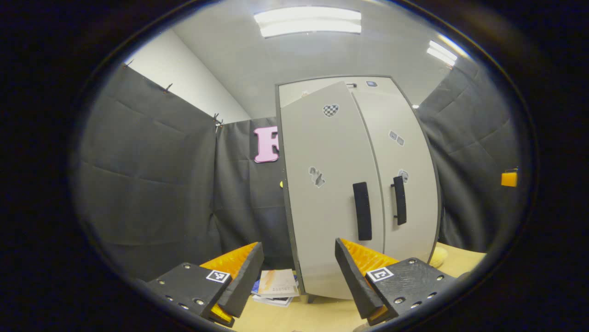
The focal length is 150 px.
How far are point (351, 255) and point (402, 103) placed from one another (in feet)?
2.039

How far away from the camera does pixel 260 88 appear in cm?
226.6

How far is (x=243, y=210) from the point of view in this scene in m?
0.935

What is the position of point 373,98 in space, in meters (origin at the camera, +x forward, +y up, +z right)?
(0.450, 0.307, 0.303)

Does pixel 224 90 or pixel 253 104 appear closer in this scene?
pixel 224 90

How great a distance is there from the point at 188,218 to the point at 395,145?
112.8 cm

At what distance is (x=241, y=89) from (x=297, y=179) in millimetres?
2720

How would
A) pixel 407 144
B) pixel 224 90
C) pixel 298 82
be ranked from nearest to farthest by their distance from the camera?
pixel 407 144 < pixel 298 82 < pixel 224 90

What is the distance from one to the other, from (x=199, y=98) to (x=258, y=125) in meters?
1.259

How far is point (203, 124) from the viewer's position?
1.037 metres

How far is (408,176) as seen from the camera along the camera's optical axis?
374mm

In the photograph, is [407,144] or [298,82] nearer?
[407,144]

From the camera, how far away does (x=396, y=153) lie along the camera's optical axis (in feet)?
1.308

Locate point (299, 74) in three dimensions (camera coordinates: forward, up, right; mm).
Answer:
(1935, 1746, 69)

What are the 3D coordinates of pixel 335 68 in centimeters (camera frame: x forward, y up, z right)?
(172.4, 178.1, 63.4)

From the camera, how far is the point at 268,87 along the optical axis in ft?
7.385

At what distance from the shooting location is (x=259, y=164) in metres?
1.043

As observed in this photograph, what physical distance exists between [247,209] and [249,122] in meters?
0.817

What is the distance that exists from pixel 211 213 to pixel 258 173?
0.486m

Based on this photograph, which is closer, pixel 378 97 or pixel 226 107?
pixel 378 97

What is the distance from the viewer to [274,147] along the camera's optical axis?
1.086 m

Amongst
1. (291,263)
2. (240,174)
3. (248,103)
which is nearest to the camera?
(291,263)

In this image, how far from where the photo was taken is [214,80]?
1806mm
